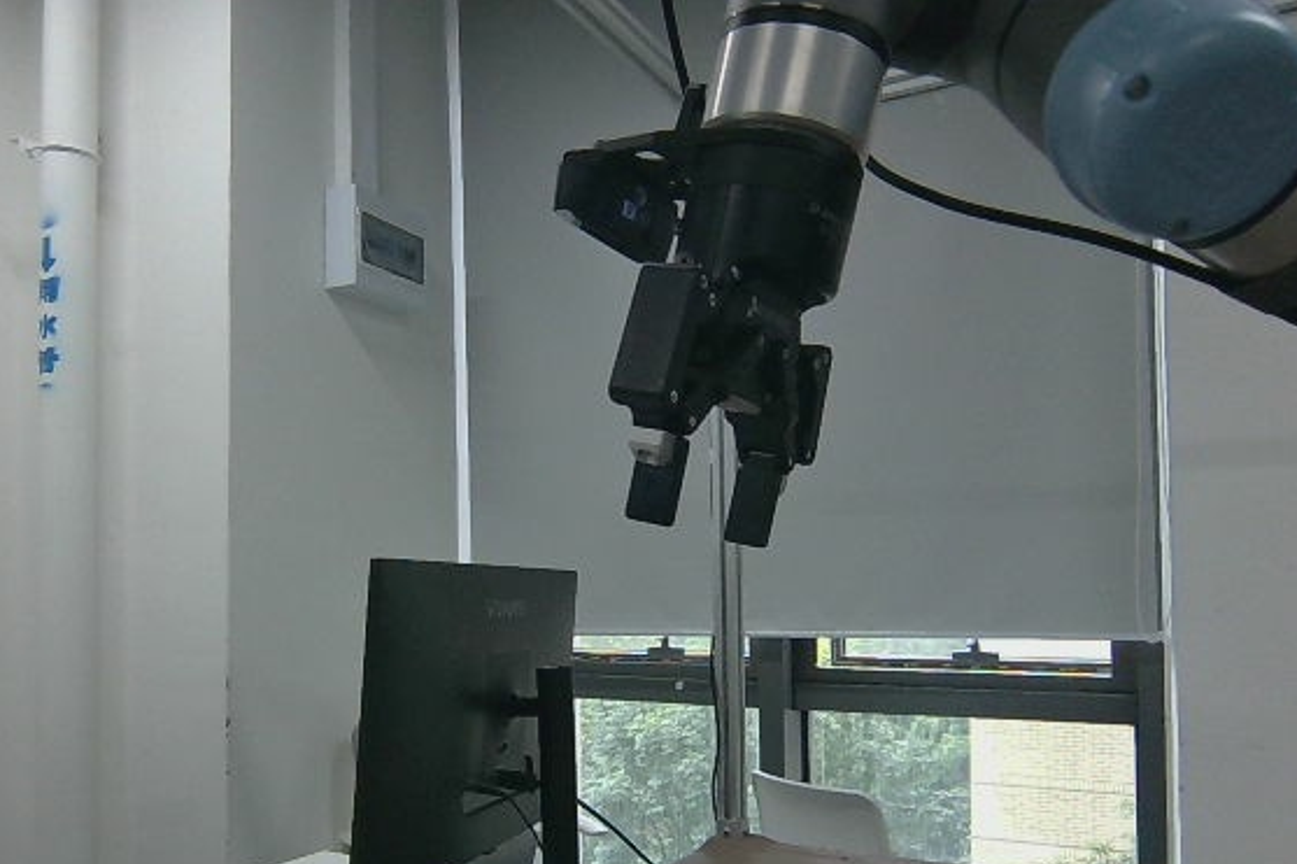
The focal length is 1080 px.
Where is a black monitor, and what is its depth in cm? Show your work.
Pixel: (469, 706)
Edge pixels: (464, 862), (482, 567)
Apparent size = sqrt((482 - 464)^2 + (862 - 567)^2) = 296 px
True size ≈ 31.2 cm
Distance = focal length * true size / apparent size = 1080 * 31.2 / 296 = 113.8 cm
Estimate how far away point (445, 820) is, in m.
1.100
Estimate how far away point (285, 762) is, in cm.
238.3
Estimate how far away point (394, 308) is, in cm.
275.6
